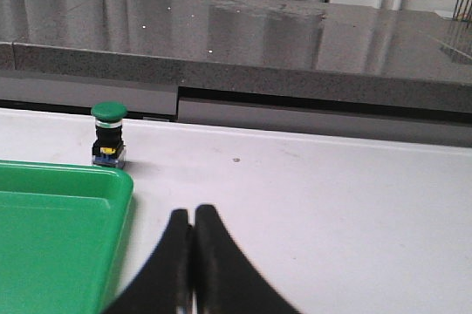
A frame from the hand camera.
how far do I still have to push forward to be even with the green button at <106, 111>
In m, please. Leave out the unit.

0.344

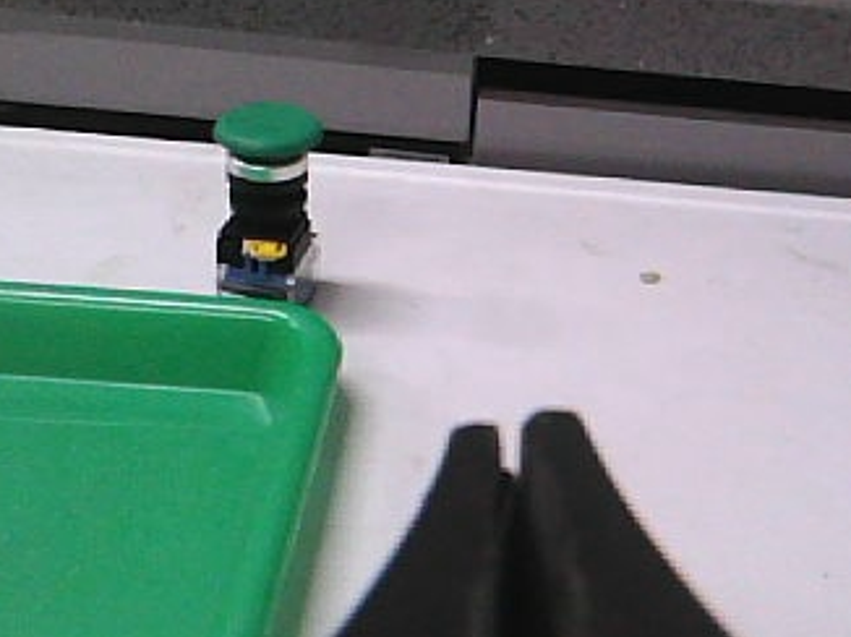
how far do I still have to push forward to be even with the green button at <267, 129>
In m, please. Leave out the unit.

0.345

